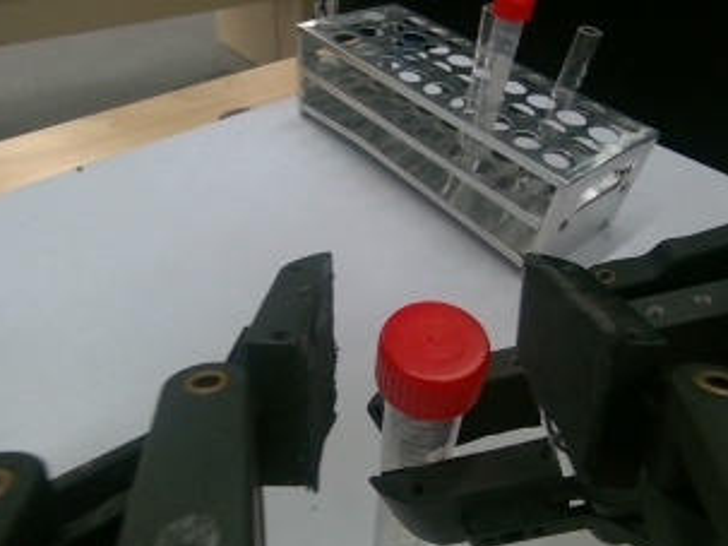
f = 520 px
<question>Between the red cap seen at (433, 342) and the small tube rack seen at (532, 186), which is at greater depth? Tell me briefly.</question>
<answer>Looks like the small tube rack.</answer>
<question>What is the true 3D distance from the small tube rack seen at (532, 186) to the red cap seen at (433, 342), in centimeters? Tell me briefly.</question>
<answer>That's roughly 22.7 centimetres.</answer>
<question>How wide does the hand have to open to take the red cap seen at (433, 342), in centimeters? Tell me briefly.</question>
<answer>I'd put it at 2.1 centimetres.</answer>
